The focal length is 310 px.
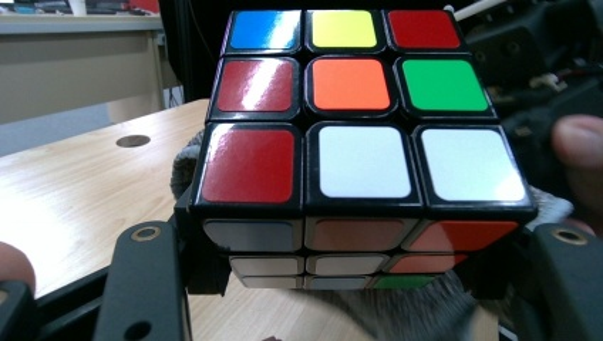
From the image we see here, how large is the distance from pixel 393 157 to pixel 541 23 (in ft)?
0.47

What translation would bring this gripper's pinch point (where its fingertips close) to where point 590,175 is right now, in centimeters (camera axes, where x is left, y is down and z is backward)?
(-10.1, 0.0, -0.6)

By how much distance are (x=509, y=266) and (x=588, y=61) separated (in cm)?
14.2

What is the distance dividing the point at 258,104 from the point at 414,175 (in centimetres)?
3.8

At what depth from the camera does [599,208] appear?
124 mm

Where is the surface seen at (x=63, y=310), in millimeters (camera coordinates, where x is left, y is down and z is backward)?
(51, 30, -66)

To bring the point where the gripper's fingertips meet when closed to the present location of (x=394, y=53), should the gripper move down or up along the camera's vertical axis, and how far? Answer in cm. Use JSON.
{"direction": "up", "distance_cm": 3.3}

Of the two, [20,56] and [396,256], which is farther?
[20,56]

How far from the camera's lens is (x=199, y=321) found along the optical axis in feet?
0.74

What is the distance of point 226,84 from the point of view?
0.245 feet

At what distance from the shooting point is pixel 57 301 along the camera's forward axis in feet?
0.21

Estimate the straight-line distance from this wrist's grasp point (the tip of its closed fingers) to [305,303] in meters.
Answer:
0.17

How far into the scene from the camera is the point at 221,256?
8.1 cm

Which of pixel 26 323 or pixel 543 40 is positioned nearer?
pixel 26 323

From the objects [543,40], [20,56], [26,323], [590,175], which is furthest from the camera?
[20,56]

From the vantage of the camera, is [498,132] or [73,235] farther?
[73,235]

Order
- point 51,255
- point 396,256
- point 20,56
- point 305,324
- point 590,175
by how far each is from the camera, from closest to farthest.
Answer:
point 396,256, point 590,175, point 305,324, point 51,255, point 20,56

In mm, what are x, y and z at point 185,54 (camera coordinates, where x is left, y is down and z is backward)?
(546, -548, -1451)

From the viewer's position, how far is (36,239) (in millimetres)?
285

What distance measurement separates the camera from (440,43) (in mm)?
81

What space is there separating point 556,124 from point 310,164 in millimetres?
119

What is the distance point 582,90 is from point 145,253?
0.587 feet

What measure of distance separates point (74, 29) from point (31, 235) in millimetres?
1473

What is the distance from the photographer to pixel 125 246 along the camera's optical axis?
0.07m

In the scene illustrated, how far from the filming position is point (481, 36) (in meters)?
0.17

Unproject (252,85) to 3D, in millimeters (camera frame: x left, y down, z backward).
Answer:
(12, -20, -75)

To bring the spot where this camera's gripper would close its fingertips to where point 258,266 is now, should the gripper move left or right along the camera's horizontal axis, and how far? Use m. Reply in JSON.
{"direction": "left", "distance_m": 0.022}
